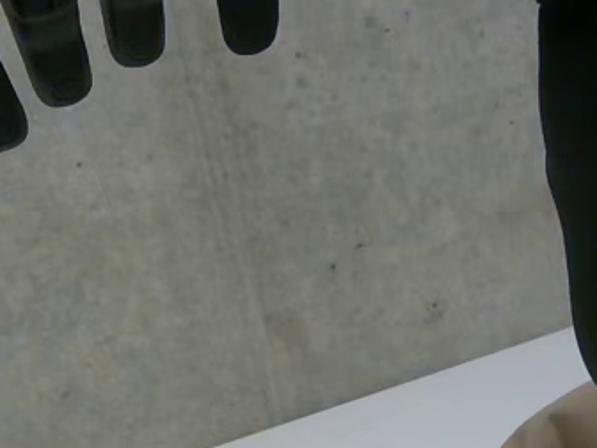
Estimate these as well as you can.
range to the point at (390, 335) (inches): 31.4
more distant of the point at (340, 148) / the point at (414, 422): point at (340, 148)
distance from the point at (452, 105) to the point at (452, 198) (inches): 4.1
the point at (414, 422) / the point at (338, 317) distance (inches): 6.1
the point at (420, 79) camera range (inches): 32.0
